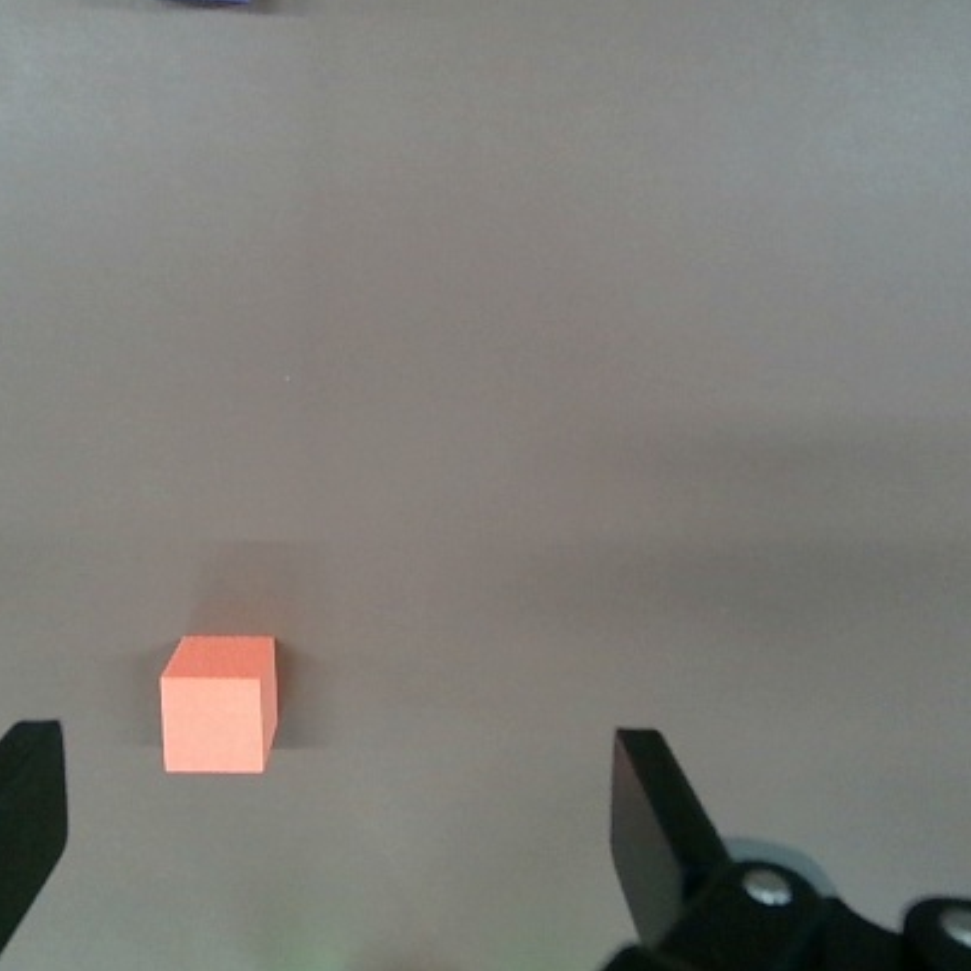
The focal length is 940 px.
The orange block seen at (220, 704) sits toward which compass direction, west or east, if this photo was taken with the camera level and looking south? east
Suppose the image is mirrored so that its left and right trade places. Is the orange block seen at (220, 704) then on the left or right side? right
